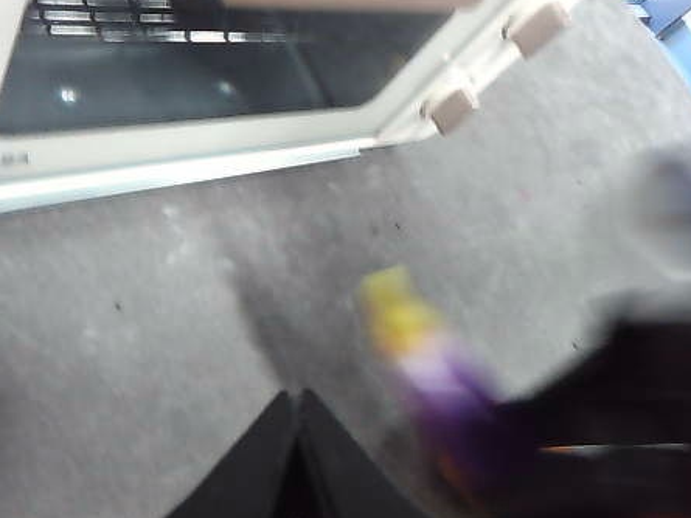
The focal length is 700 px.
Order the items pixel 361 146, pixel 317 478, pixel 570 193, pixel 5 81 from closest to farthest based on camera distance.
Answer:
pixel 317 478, pixel 5 81, pixel 361 146, pixel 570 193

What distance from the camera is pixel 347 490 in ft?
0.281

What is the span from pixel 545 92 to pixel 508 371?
1.141 ft

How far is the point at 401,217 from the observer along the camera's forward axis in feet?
1.665

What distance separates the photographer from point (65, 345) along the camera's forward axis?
328 millimetres

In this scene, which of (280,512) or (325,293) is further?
(325,293)

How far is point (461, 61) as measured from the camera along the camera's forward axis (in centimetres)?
43.0

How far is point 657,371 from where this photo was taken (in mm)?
265

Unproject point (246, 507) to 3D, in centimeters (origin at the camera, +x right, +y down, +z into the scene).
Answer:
(-1.2, 2.9, 8.3)

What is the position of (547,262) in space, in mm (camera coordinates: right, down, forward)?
(161, 3, 580)

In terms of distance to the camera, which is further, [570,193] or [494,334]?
[570,193]

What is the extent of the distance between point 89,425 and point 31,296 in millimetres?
68

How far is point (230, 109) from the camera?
36.1 centimetres

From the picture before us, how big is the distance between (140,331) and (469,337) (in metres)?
0.232

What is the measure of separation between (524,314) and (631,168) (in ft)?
0.972

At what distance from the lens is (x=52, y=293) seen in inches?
13.20

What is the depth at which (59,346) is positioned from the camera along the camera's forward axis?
0.325 meters

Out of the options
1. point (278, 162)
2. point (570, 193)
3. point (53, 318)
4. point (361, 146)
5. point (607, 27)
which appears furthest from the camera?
point (607, 27)

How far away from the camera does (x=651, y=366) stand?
0.878 ft

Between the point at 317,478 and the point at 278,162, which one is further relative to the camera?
the point at 278,162

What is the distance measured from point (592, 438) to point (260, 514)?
224mm

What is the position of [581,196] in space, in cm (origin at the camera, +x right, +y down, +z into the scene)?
(21.5, -5.8, 66.2)

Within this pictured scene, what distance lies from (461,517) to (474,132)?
330mm
